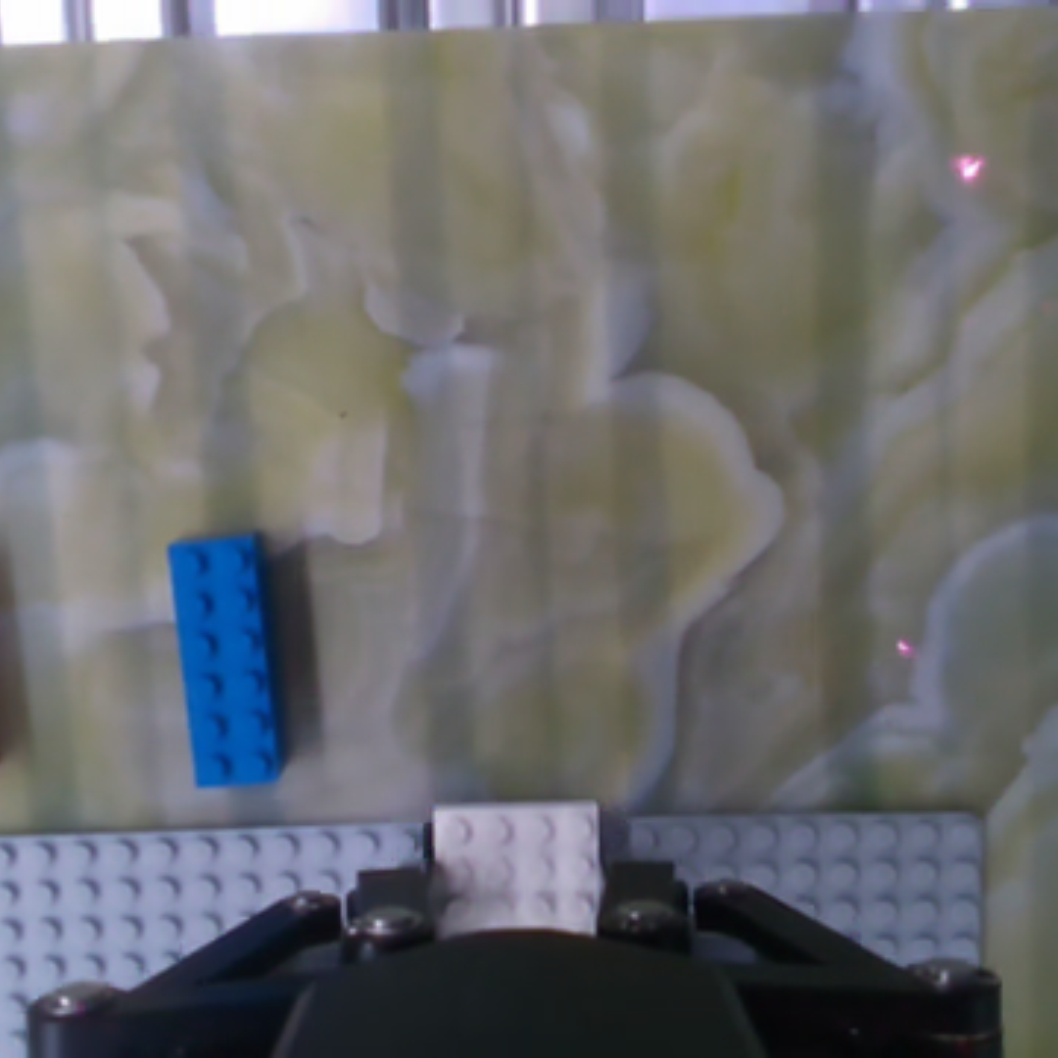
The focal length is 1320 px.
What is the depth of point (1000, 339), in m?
0.256
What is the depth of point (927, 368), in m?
0.257
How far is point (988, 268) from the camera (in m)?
0.254
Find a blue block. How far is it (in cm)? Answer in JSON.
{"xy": [233, 709], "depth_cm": 25.5}
